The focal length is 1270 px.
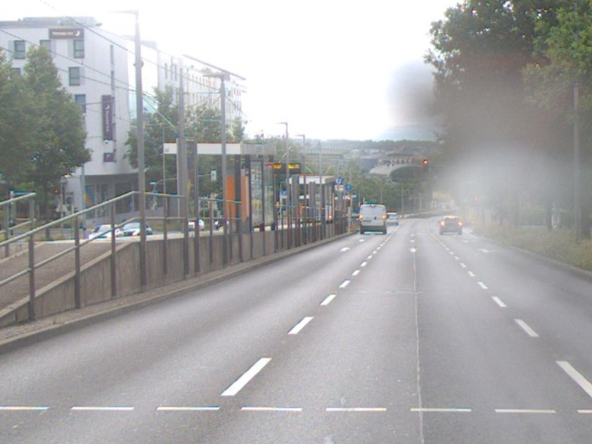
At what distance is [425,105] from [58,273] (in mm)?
59681

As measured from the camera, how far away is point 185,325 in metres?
18.8

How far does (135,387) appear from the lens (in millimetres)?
12120

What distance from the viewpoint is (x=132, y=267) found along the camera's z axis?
78.5 feet

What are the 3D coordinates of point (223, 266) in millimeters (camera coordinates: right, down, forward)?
(-1974, 1161, 35099)

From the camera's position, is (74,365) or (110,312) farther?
(110,312)

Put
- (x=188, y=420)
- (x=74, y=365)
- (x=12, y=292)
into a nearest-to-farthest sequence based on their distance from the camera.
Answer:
(x=188, y=420) → (x=74, y=365) → (x=12, y=292)

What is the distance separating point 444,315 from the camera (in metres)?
20.3

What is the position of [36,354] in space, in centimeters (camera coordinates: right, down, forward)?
(-296, 145, 1499)

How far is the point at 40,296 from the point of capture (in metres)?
18.2

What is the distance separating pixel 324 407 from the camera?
1068cm

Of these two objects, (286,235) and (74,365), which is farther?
(286,235)

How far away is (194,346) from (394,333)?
3.01m

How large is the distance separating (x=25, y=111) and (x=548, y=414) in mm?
74666

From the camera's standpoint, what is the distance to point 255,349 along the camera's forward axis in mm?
15266

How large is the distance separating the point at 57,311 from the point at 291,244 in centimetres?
3505

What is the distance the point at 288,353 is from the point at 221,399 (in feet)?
12.3

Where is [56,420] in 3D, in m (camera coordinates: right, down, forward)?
(-1.85, 1.46, 10.09)

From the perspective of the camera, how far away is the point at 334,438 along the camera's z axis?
9087 millimetres

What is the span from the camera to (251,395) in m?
11.3

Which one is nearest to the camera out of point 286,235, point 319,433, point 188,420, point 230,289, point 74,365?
point 319,433

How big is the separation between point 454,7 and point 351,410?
1599 inches
